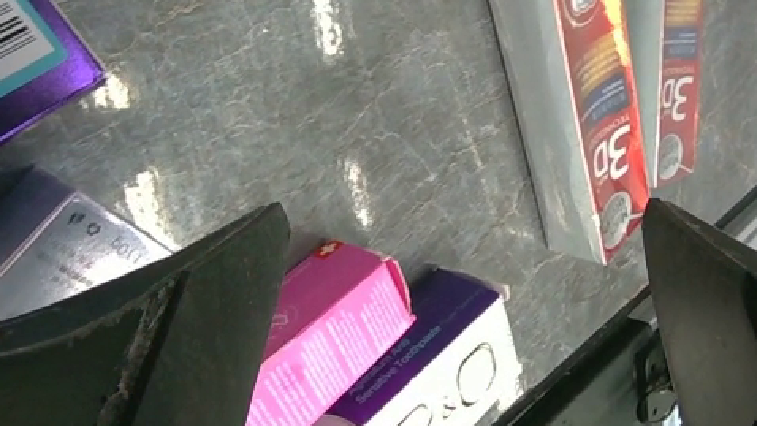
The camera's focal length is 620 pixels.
Input: Sideways move to line up with the purple carton @ (24, 60), please. Tell me briefly.
Output: Roughly 0.100m to the left for the purple carton @ (24, 60).
Input: For this frame, decide whether the end effector is aligned with the pink carton @ (344, 298) to within 0.042m.
Output: No
Input: Ignoring left-right and up-down, how far ahead of the fingers along the gripper's pointing direction is the purple carton @ (24, 60)? Tell me briefly.
Output: About 0.022m, forward only.
Input: How far ahead, along the approach direction, is the pink carton @ (344, 298) from the gripper fingers? Tell me briefly.
Output: Estimated 0.014m.
